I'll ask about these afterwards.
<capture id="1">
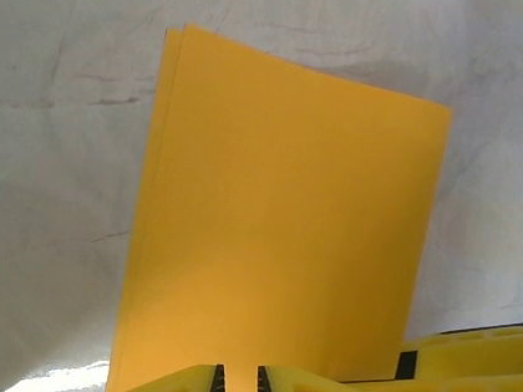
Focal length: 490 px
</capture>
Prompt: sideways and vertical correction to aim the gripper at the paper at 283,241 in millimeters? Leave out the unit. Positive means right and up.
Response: [+12, +7]

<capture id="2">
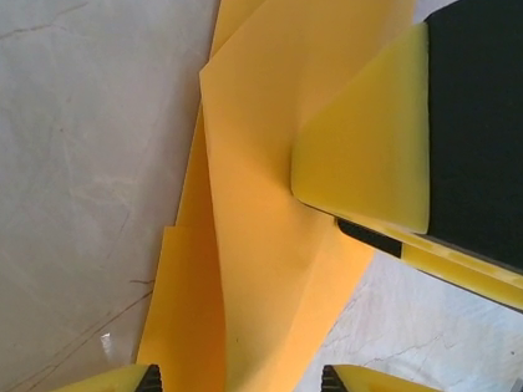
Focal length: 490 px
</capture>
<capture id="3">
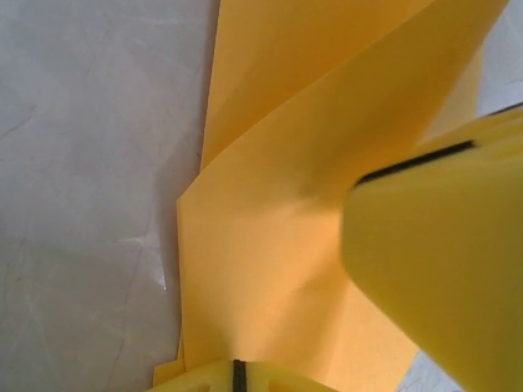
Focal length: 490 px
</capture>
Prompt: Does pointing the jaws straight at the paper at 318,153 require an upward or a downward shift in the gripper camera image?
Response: up

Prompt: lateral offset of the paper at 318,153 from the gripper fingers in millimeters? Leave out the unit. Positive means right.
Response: +15

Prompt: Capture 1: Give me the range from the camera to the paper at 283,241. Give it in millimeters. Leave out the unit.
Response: 129

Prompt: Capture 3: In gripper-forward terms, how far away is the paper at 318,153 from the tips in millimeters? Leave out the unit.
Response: 21

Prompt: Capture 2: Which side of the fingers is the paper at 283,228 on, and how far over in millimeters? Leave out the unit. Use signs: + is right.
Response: +11

